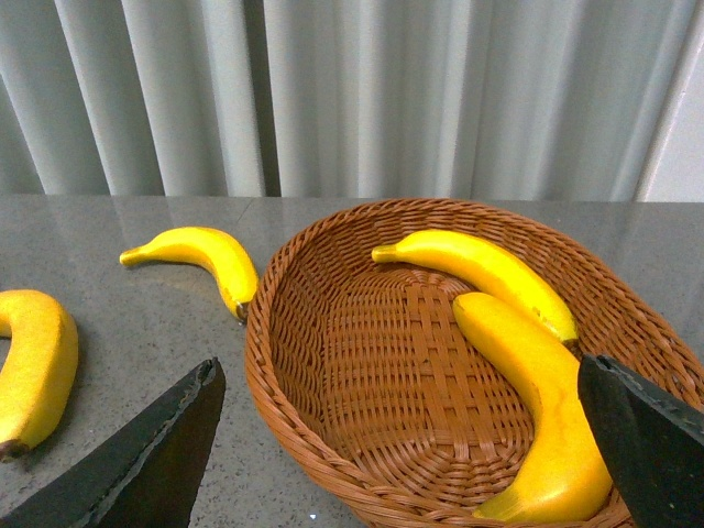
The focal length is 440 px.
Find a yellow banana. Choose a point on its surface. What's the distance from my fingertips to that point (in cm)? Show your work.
Where the fingertips would meet: at (387, 367), depth ≈ 10.0 cm
Yellow banana: at (477, 261), depth ≈ 38.0 cm
Ahead = object depth − fingertip depth = 38.0 − 10.0 = 28.0 cm
Right of the fingertips ≈ 10.1 cm
Down from the fingertips ≈ -2.9 cm
Total distance = √(ahead² + right² + down²) = √(28.0² + 10.1² + (-2.9)²) = 29.9 cm
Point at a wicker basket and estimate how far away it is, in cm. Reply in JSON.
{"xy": [370, 385], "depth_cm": 29.9}
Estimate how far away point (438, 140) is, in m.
0.622
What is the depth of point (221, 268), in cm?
39.3
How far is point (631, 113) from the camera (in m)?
0.586
